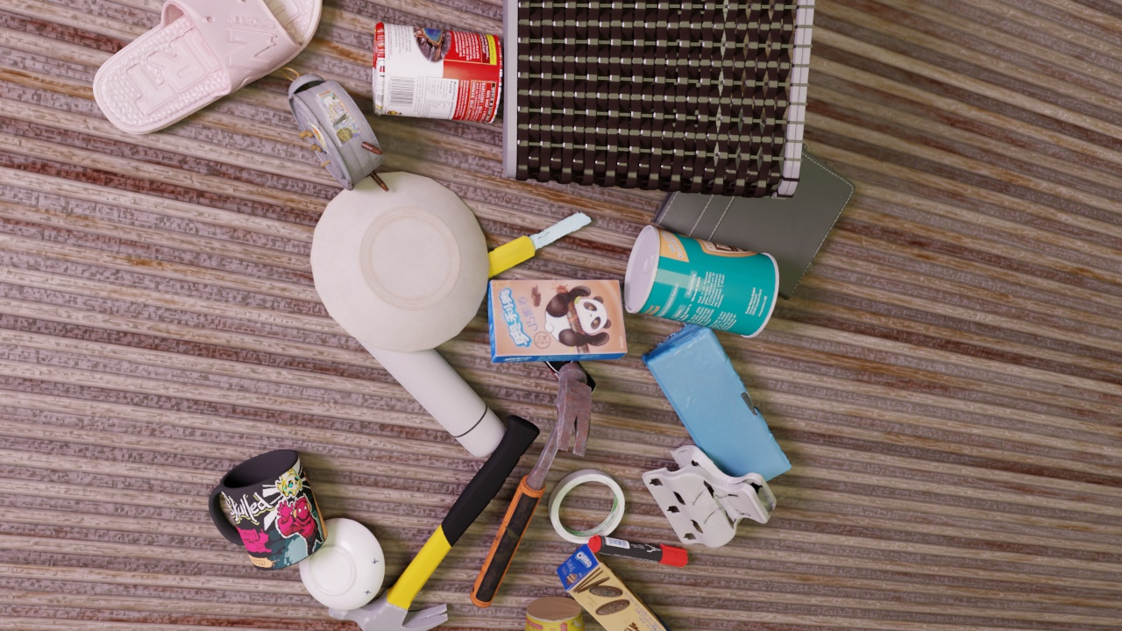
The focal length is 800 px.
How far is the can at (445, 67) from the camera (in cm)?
79.4
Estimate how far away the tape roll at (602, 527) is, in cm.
99.2
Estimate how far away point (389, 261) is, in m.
0.815
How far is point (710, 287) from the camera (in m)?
0.859
